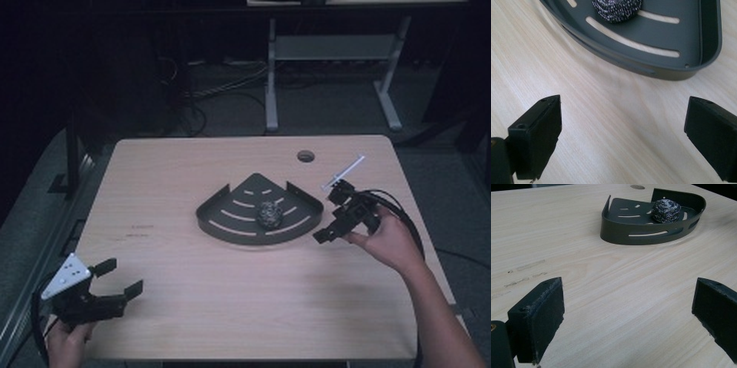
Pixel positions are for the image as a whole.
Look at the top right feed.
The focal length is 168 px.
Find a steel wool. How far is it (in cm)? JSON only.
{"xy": [617, 8], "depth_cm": 17.3}
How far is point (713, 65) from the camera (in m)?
0.180
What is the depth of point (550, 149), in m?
0.082
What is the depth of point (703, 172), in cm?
16.5
